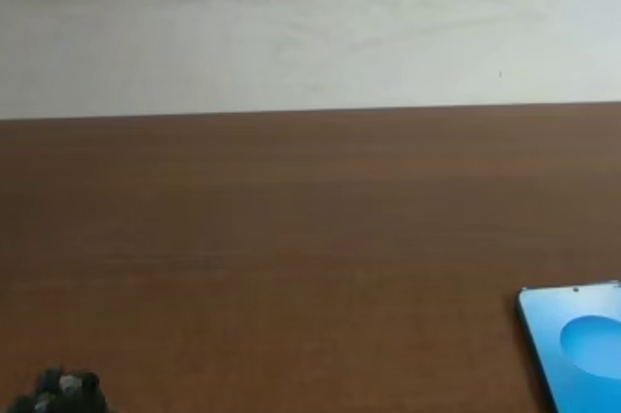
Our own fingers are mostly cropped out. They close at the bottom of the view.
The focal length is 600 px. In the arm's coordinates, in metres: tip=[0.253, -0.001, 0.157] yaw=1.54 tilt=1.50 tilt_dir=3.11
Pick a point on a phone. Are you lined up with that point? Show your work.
Phone: at (605, 353)
Spot straight below the gripper: below the image
Offset right in the image ≈ 0.113 m
Offset up in the image ≈ 0.171 m
Image right, in the arm's axes = (cos(yaw), sin(yaw)) = (cos(1.54), sin(1.54)) = (0.031, 1.000)
Image up, in the arm's axes = (-sin(yaw), cos(yaw)) = (-1.000, 0.031)
Move = offset right · image right + offset up · image up = 0.113 · (0.031, 1.000) + 0.171 · (-1.000, 0.031) = (-0.167, 0.118) m
Goal = tip + move = (0.253, -0.001) + (-0.167, 0.118) = (0.086, 0.117) m
Distance to move = √((-0.167)² + 0.118²) = 0.204 m
Lined up (within 0.02 m)? 0.204 ≥ 0.02, so no
